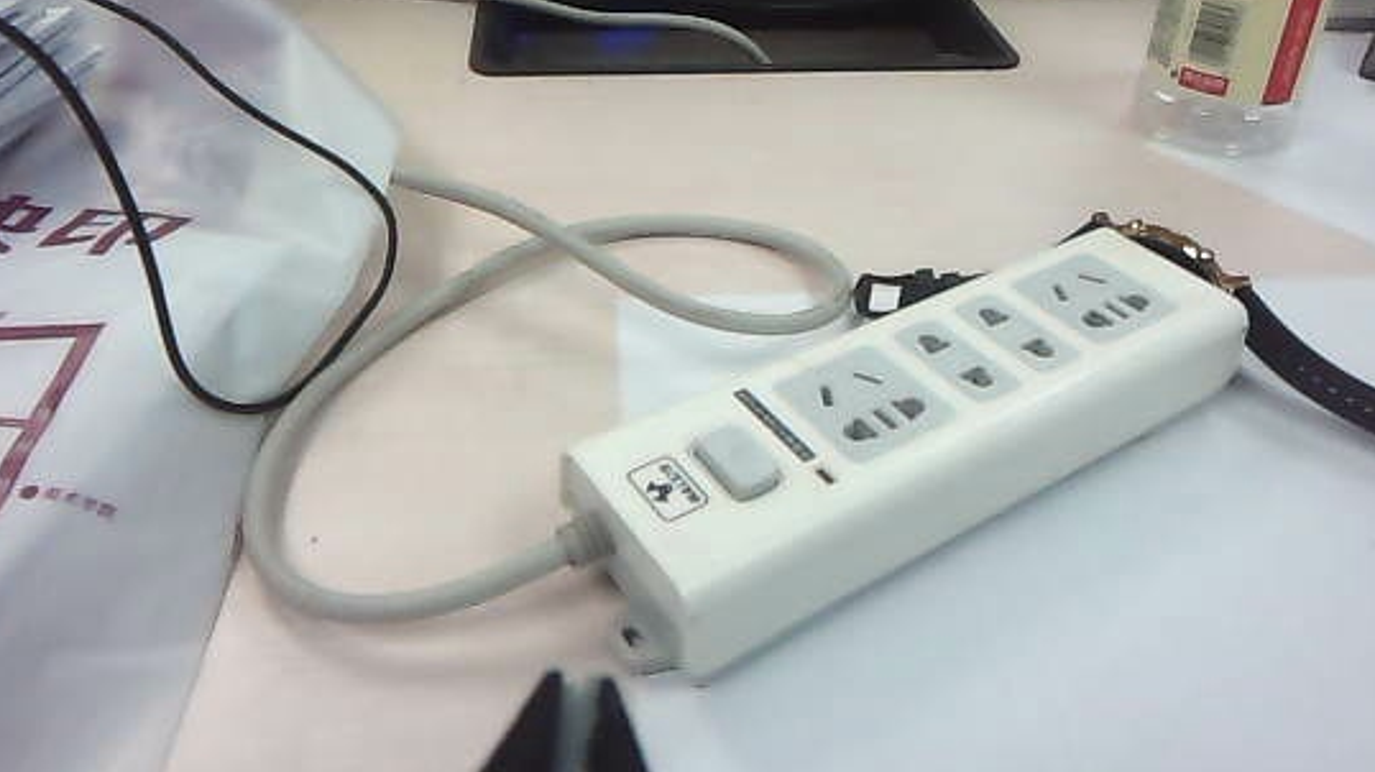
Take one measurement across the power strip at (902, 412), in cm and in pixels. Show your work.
Physical size ≈ 5.9 cm
Endpoints: (867, 326), (953, 534)
Size in the image = √((953 − 867)² + (534 − 326)²) = 225 px
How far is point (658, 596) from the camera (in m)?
0.256
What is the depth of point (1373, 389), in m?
0.332
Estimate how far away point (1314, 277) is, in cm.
41.1
